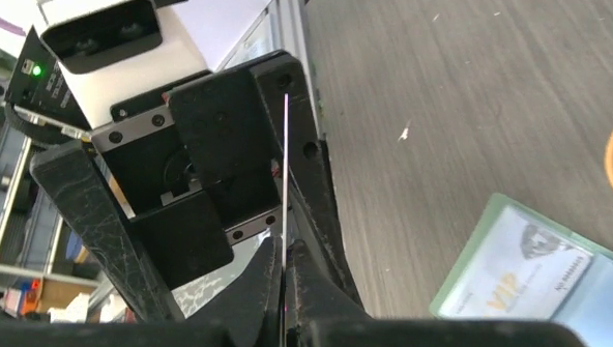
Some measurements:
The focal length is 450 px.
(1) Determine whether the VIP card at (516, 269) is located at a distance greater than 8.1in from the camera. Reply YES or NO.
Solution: YES.
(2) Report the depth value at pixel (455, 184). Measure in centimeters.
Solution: 36.9cm.
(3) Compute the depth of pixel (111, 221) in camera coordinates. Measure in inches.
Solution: 6.9in.
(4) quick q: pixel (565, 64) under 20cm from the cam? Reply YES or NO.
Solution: NO.
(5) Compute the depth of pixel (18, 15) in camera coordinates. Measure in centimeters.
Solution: 35.0cm.
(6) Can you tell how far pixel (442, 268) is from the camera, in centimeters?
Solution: 35.3cm.
